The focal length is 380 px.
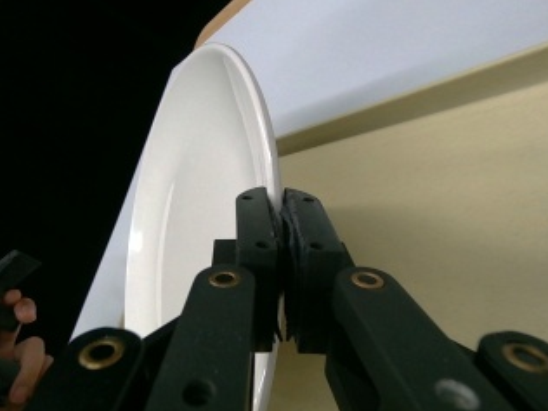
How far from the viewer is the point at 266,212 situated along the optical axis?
97 mm

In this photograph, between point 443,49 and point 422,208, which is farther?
point 443,49

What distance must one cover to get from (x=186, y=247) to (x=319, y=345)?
15.0cm

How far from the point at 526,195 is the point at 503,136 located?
0.03 m

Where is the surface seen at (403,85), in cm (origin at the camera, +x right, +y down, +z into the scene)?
(7.0, -6.6, 21.3)

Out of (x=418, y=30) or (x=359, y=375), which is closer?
(x=359, y=375)

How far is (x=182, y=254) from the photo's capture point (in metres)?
0.22

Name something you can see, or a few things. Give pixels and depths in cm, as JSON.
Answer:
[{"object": "plate", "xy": [196, 198], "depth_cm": 21.2}]

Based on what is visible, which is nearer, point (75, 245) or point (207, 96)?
point (207, 96)

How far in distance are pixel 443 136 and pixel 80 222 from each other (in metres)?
1.13

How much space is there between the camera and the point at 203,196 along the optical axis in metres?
0.20

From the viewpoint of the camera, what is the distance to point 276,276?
8.0 centimetres

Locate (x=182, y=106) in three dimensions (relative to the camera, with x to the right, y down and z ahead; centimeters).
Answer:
(-5.2, -5.6, 21.0)

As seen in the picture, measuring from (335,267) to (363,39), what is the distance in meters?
0.22

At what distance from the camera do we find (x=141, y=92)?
1176 mm

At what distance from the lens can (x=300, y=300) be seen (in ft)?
0.26

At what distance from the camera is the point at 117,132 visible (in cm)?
114.1

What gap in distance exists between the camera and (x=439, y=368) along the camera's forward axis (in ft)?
0.17
